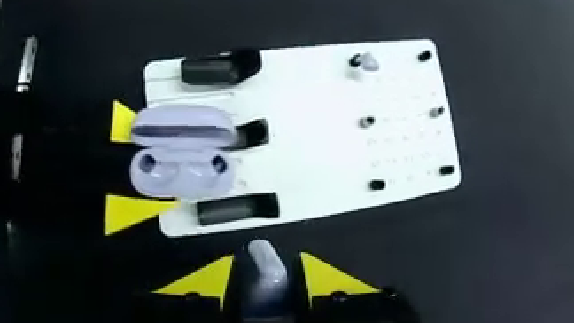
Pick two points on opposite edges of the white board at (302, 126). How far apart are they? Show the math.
Actual size ≈ 15.7 cm
Endpoints: (293, 49), (313, 218)
Size in pixels = √((313 - 293)² + (218 - 49)²) = 170 px
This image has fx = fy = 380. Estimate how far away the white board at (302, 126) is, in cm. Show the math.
Distance = focal length × actual size / size in pixels = 380 × 15.7 / 170 = 35.1 cm
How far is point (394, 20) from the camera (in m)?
0.380
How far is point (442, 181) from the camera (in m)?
0.353
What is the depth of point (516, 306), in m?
0.354
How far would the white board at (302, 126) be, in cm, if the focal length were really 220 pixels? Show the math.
Distance = focal length × actual size / size in pixels = 220 × 15.7 / 170 = 20.3 cm
